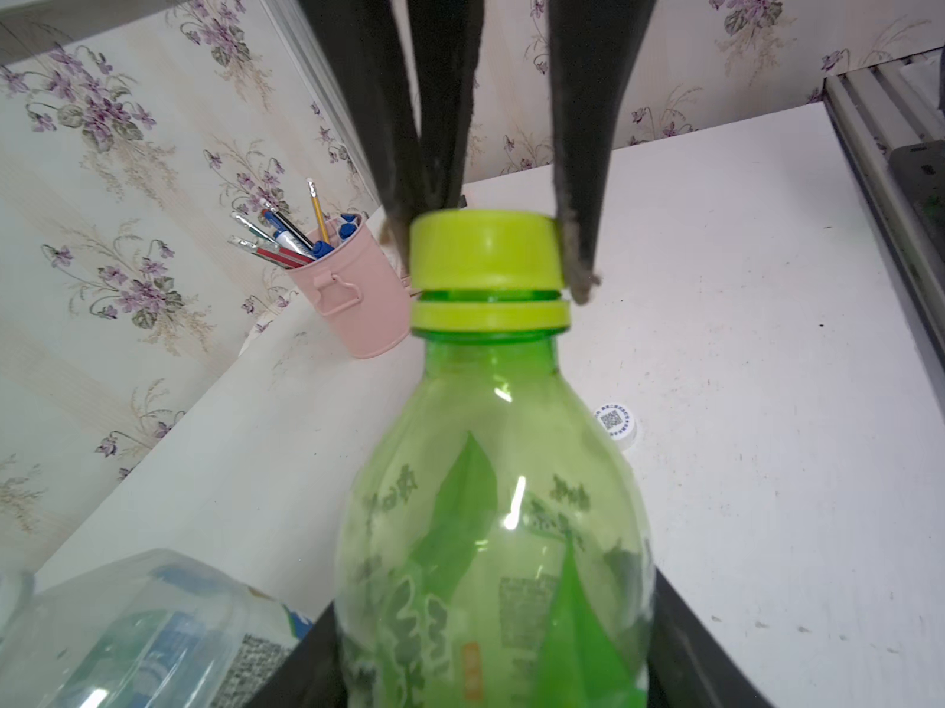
(1) side-to-side offset of the pink pen cup at [352, 286] from fingertips
(in cm) No need to be exact. Just the number. Use signs: + is left.
Solution: 15
(2) tcp to the pink pen cup at [352, 286] along the approach axis, how far
(in cm) No need to be exact. Just the number.
Solution: 30
(3) What's the planar correction from the current tool axis to the yellow-green cap at [482, 252] in cm? No need to be exact. Just the number. Positive means left and up.
Solution: (0, 7)
